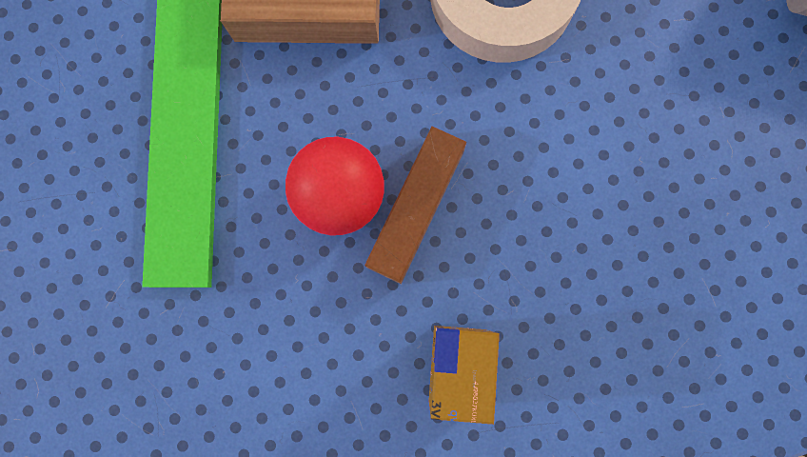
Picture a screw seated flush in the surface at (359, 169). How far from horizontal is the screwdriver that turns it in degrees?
53

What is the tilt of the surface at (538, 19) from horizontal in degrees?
0

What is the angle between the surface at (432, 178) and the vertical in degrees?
90

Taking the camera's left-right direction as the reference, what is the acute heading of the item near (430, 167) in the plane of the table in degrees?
65

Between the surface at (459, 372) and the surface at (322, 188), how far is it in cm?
8.4

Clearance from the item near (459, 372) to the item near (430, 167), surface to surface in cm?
2.2

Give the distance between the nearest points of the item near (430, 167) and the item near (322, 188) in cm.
0.5

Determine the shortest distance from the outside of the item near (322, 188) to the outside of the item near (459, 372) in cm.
4.9

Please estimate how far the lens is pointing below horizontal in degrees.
83

